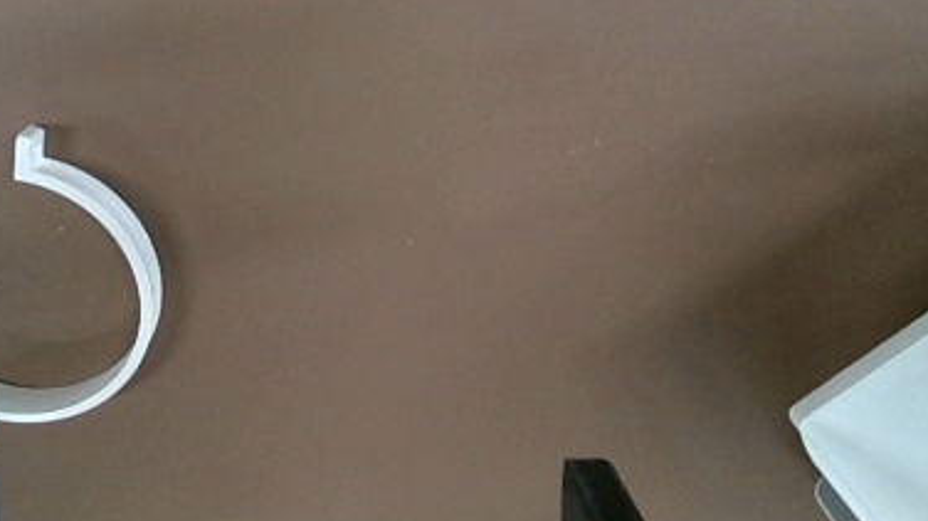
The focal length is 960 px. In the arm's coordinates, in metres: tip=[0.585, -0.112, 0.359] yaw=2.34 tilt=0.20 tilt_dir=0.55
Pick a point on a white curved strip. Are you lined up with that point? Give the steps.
White curved strip: pixel (146, 287)
Going straight down, the gripper lands at: (354, 47)
Offset right in the image ≈ -0.119 m
Offset up in the image ≈ -0.133 m
Image right, in the arm's axes = (cos(yaw), sin(yaw)) = (cos(2.34), sin(2.34)) = (-0.696, 0.718)
Image up, in the arm's axes = (-sin(yaw), cos(yaw)) = (-0.718, -0.696)
Move = offset right × image right + offset up × image up = -0.119 × (-0.696, 0.718) + (-0.133) × (-0.718, -0.696) = (0.178, 0.007) m
New position = tip + move = (0.585, -0.112) + (0.178, 0.007) = (0.763, -0.105) m
Distance to move = √(0.178² + 0.007²) = 0.178 m
Lined up (within 0.02 m)? 0.178 ≥ 0.02, so no
